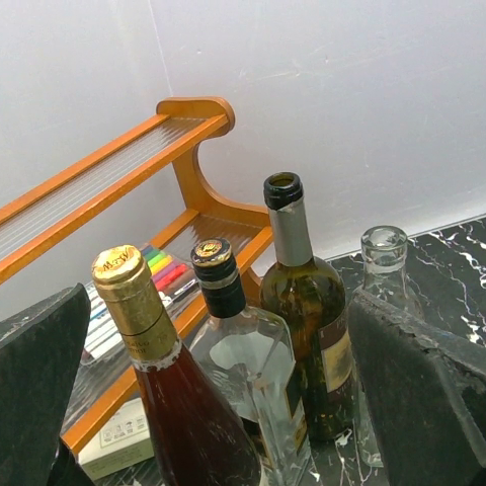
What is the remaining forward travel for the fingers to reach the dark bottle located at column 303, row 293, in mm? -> The approach-axis offset between the TCP and the dark bottle located at column 303, row 293 is 115 millimeters.
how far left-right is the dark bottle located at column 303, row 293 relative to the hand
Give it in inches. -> The side offset from the fingertips to the dark bottle located at column 303, row 293 works out to 2.7 inches to the right.
